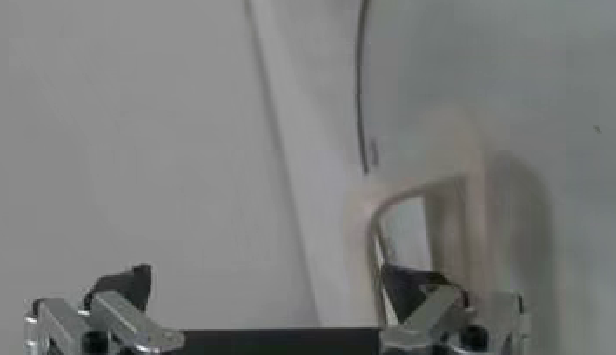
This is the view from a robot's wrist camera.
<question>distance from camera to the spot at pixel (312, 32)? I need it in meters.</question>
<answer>Roughly 0.393 meters from the viewpoint.</answer>
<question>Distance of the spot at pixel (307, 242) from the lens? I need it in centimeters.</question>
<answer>57.9 centimeters or so.</answer>
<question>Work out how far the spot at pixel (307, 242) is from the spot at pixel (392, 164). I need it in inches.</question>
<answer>Looks like 10.7 inches.</answer>
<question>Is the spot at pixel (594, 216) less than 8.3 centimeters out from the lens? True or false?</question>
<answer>False.</answer>
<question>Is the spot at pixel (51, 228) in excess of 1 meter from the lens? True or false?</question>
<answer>False.</answer>
